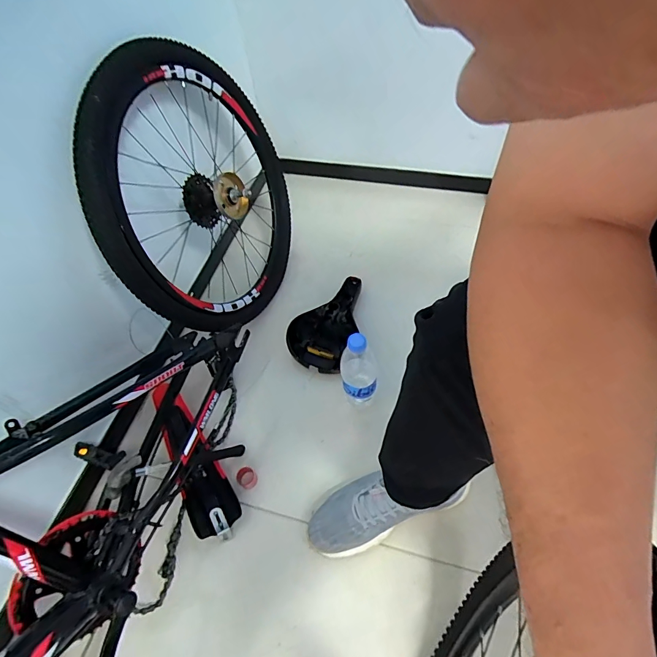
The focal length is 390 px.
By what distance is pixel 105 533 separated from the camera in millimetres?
551

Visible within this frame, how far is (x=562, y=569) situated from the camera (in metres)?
0.160

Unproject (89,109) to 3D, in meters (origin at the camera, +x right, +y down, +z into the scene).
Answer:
(-0.316, -0.289, 0.514)

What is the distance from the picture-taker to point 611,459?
0.170 meters

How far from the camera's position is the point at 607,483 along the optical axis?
0.167m

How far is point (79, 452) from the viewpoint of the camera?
25.85 inches

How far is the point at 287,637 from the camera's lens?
582mm

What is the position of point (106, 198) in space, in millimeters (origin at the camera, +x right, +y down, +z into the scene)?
(-326, -191, 572)

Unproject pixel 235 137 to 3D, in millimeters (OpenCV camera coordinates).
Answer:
(-200, -411, 838)

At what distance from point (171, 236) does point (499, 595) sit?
2.351 feet

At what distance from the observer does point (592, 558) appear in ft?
0.519

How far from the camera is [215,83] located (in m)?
0.741

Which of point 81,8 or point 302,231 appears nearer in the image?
point 81,8

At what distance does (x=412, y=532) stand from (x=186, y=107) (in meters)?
0.846

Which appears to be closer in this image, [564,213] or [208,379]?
[564,213]

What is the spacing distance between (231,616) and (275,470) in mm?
225

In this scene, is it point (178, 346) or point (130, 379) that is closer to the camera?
point (130, 379)

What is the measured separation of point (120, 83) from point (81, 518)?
62.1cm

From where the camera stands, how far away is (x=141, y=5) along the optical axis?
1.692ft

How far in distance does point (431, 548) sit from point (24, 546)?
0.557 m

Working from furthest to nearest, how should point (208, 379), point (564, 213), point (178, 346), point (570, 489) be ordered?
point (208, 379) > point (178, 346) > point (564, 213) > point (570, 489)

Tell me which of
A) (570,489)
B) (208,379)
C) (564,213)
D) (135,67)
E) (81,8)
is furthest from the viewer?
(208,379)

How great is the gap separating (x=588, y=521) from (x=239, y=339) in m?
0.580
